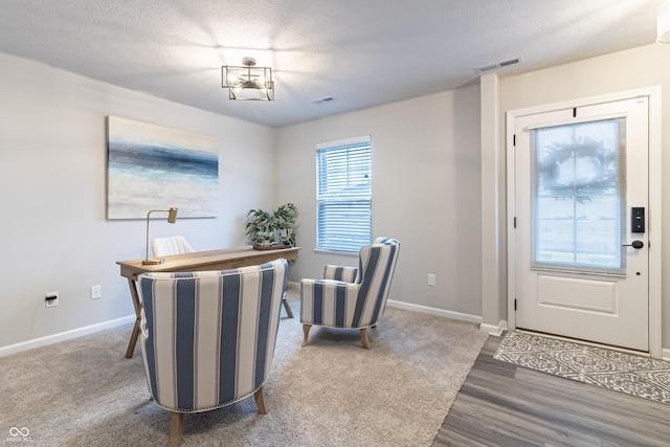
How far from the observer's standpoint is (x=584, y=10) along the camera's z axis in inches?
80.3

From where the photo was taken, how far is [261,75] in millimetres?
2699

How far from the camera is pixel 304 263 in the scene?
15.6ft

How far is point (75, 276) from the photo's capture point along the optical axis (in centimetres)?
301

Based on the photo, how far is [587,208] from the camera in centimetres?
272

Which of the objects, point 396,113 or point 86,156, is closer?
point 86,156

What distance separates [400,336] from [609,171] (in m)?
2.30

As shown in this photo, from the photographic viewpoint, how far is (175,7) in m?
2.01

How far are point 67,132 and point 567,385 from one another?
463 cm

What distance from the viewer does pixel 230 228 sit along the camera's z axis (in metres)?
4.40

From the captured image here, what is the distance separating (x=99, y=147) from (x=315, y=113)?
248cm

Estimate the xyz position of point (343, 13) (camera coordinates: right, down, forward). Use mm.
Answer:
(59, -1396, 2070)

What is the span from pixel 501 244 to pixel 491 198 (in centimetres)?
49

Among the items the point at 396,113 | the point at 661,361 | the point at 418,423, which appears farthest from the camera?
the point at 396,113

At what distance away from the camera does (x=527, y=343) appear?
278 centimetres

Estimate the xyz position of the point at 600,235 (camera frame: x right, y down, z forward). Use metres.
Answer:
(2.28, 0.10, 2.68)

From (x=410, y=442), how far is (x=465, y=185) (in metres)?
2.55

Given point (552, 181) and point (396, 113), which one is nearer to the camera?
point (552, 181)

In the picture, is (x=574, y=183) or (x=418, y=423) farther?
(x=574, y=183)

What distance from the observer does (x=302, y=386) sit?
2125 mm

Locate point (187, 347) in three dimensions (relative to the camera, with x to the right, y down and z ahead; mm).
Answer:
(-699, 587, 1482)

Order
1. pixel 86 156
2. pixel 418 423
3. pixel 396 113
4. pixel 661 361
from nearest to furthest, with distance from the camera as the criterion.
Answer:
pixel 418 423 < pixel 661 361 < pixel 86 156 < pixel 396 113

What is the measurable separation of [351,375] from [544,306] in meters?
2.01
